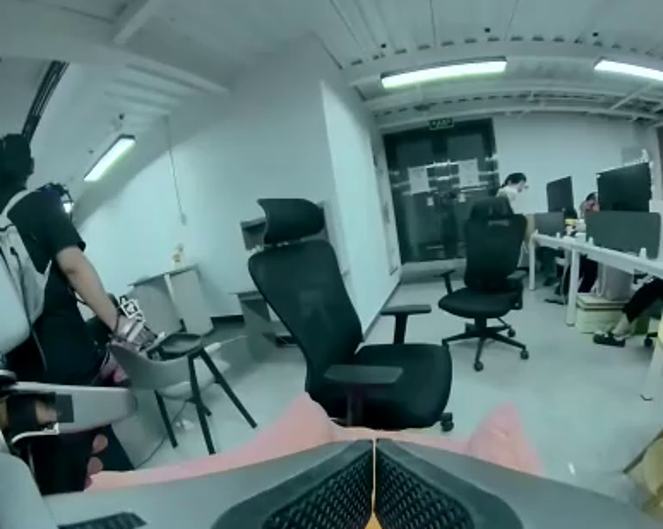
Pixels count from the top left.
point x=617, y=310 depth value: 1275 mm
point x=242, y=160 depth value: 2476 mm
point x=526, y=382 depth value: 1194 mm
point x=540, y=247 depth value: 2976 mm
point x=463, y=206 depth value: 3993 mm
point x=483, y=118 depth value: 3616 mm
